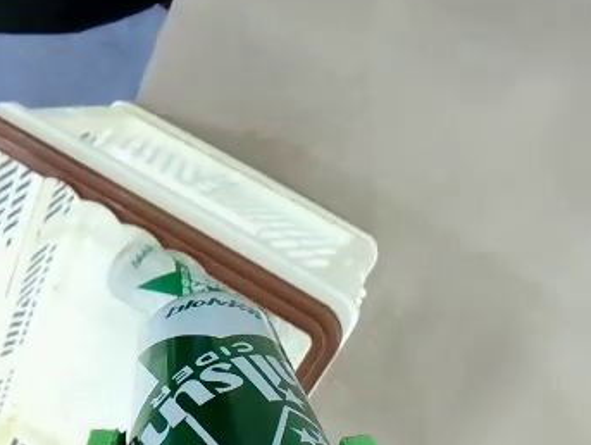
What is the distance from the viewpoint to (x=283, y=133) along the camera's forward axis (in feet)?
1.61

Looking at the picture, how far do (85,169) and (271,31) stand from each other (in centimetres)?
22.4

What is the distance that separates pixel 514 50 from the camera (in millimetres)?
438

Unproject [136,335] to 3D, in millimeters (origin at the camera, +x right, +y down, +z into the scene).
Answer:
(-145, 102, 553)

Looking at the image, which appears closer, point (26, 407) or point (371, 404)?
point (371, 404)

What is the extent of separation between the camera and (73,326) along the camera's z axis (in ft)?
1.86

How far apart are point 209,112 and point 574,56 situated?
0.29 metres

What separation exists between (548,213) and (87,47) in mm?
1259

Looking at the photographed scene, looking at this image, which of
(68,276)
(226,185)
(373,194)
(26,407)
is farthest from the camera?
(26,407)

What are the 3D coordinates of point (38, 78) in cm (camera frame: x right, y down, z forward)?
(-63.9, -37.7, 146.7)

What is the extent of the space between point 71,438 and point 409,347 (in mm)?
362

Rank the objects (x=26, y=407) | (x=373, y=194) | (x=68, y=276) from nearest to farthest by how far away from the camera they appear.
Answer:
1. (x=373, y=194)
2. (x=68, y=276)
3. (x=26, y=407)

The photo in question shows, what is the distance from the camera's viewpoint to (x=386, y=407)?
512mm

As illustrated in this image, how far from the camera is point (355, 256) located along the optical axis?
1.460 ft

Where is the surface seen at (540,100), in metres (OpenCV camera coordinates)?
(0.183, -0.093, 0.441)

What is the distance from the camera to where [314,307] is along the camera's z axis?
295 millimetres

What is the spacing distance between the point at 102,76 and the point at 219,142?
1.05 metres

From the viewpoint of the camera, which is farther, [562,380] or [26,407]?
[26,407]

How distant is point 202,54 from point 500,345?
0.33 m

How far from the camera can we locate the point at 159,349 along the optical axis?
163 mm

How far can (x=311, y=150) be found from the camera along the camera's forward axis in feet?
1.60

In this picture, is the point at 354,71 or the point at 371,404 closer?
the point at 354,71

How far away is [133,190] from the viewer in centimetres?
31.3
